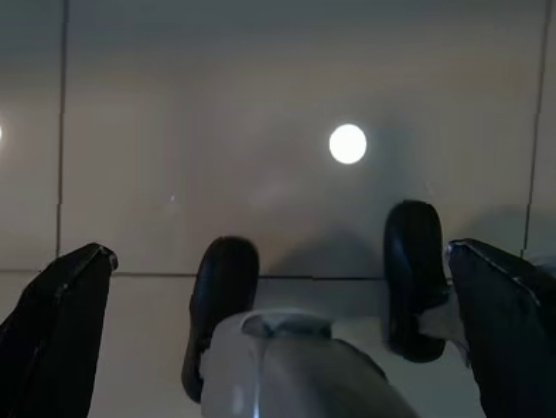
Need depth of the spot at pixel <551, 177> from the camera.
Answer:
Somewhere near 758mm.
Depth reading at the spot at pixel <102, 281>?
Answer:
Somewhere near 110mm.
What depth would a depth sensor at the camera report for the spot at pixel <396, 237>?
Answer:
The camera is 683mm from the spot at pixel <396, 237>.
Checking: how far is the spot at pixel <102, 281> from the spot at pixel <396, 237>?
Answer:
The distance is about 599mm.
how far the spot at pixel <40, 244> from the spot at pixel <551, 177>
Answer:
Just about 628mm.
